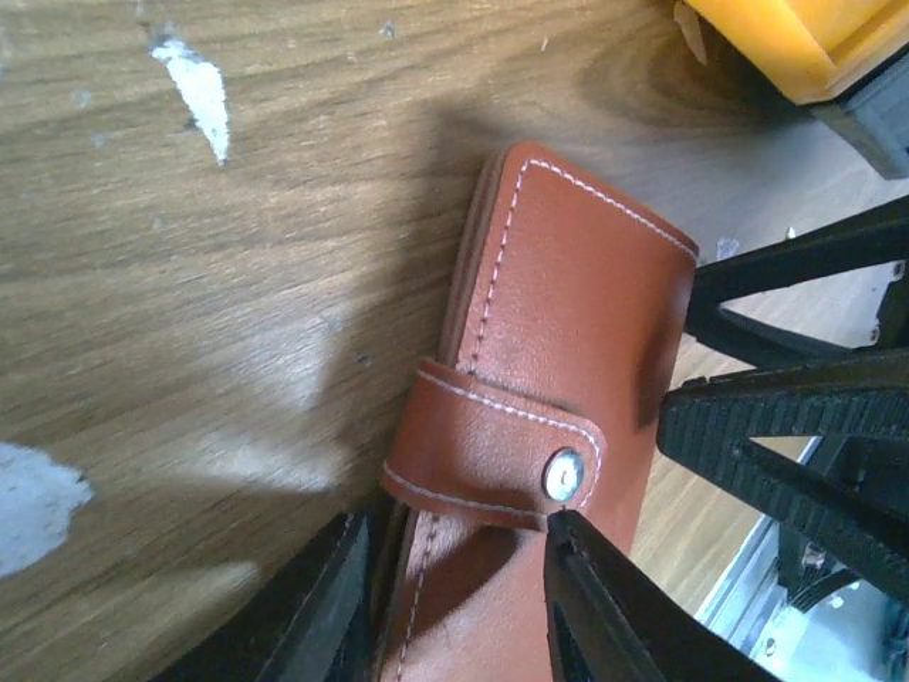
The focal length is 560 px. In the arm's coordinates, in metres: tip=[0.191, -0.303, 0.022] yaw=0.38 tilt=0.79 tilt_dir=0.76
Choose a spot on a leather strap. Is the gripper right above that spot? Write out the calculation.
Leather strap: pixel (475, 448)
Going straight down, the gripper lands at: (456, 546)
Gap right in the picture: about -0.001 m
Gap up in the picture: about 0.020 m
Picture right, in the arm's axes = (cos(yaw), sin(yaw)) = (cos(0.38), sin(0.38)) = (0.929, 0.371)
Picture up, in the arm's axes = (-sin(yaw), cos(yaw)) = (-0.371, 0.929)
Move = gap right * picture right + gap up * picture up = -0.001 * (0.929, 0.371) + 0.020 * (-0.371, 0.929) = (-0.008, 0.018) m
Target = tip + move = (0.191, -0.303) + (-0.008, 0.018) = (0.183, -0.285) m
Length of the move = sqrt((-0.008)^2 + 0.018^2) = 0.01970 m
Lined up (within 0.02 m)? 0.01970 < 0.02, so yes
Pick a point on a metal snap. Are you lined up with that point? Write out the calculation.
Metal snap: pixel (563, 475)
Going straight down, the gripper lands at: (456, 546)
Gap right in the picture: about 0.017 m
Gap up in the picture: about 0.010 m
Picture right, in the arm's axes = (cos(yaw), sin(yaw)) = (cos(0.38), sin(0.38)) = (0.929, 0.371)
Picture up, in the arm's axes = (-sin(yaw), cos(yaw)) = (-0.371, 0.929)
Move = gap right * picture right + gap up * picture up = 0.017 * (0.929, 0.371) + 0.010 * (-0.371, 0.929) = (0.012, 0.016) m
Target = tip + move = (0.191, -0.303) + (0.012, 0.016) = (0.203, -0.287) m
Length of the move = sqrt(0.012^2 + 0.016^2) = 0.02000 m
Lined up (within 0.02 m)? 0.02000 >= 0.02, so no
